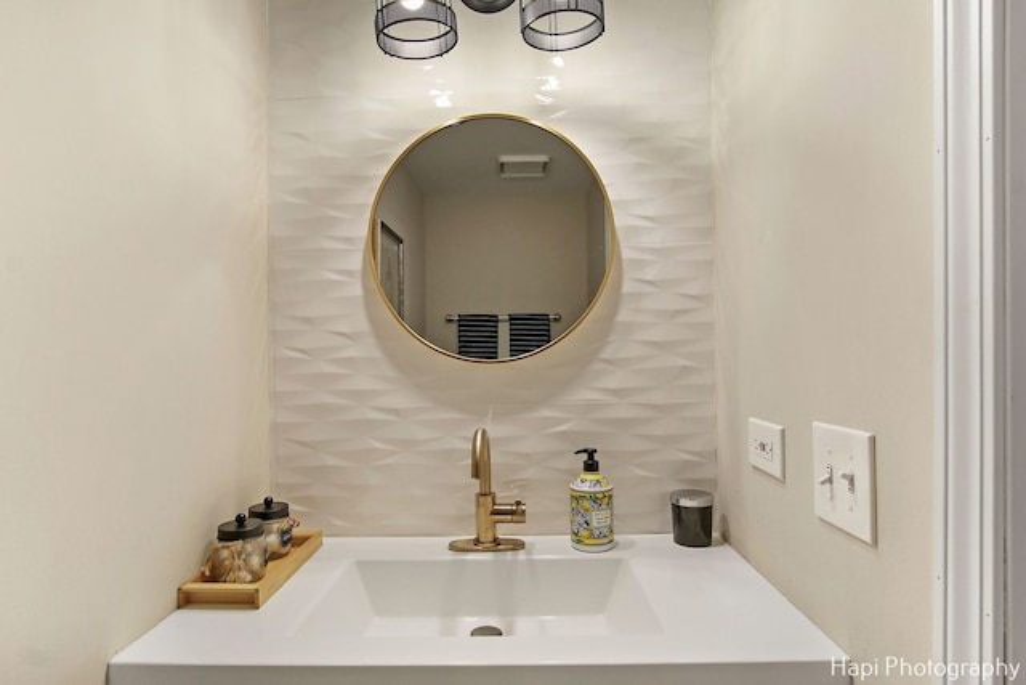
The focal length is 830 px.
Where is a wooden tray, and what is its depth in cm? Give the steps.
Position in the image: (254, 589)
Edges: (178, 607), (323, 541)
Size in pixels = √((323 − 178)² + (607 − 541)²) = 159 px
Physical size ≈ 21.7 cm
Distance = focal length × physical size ÷ size in pixels = 830 × 21.7 ÷ 159 = 113.3 cm
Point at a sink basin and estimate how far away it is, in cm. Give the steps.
Position in the image: (491, 597)
Edges: (311, 616), (645, 597)
Size in pixels = √((645 − 311)² + (616 − 597)²) = 335 px
Physical size ≈ 54.0 cm
Distance = focal length × physical size ÷ size in pixels = 830 × 54.0 ÷ 335 = 133.8 cm
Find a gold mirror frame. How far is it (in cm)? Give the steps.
Position in the image: (377, 233)
Edges: (367, 249), (614, 223)
Size in pixels = √((614 − 367)² + (249 − 223)²) = 248 px
Physical size ≈ 44.2 cm
Distance = focal length × physical size ÷ size in pixels = 830 × 44.2 ÷ 248 = 147.9 cm
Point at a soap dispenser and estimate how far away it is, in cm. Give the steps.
Position in the image: (590, 507)
Edges: (589, 448), (592, 551)
Size in pixels = √((592 − 589)² + (551 − 448)²) = 103 px
Physical size ≈ 16.8 cm
Distance = focal length × physical size ÷ size in pixels = 830 × 16.8 ÷ 103 = 135.4 cm
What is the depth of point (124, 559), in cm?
102.1
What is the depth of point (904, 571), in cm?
86.8
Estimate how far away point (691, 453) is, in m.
1.474
